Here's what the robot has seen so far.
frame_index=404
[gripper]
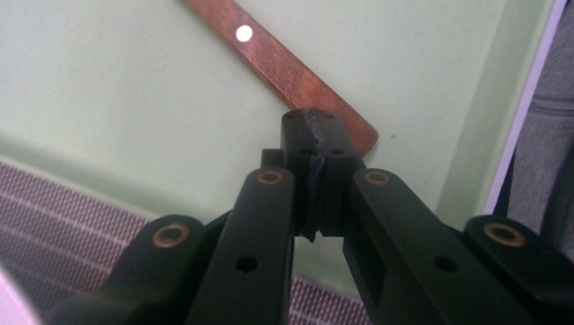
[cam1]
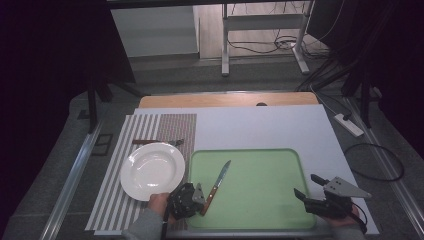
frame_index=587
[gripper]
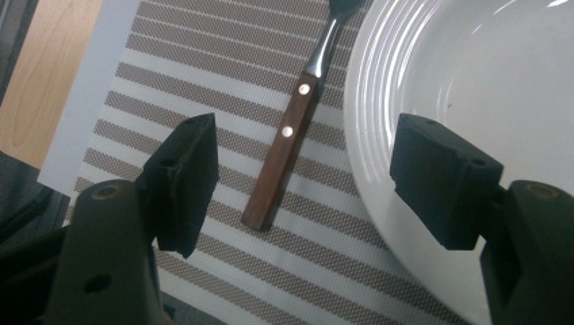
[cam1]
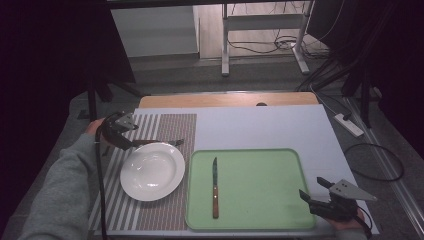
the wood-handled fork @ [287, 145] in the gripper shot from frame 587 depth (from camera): 17 centimeters
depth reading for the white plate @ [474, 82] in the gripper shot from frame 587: 15 centimeters
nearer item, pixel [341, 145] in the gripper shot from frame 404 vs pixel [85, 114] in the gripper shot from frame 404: pixel [341, 145] in the gripper shot from frame 404
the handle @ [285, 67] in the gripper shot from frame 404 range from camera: 11 centimeters
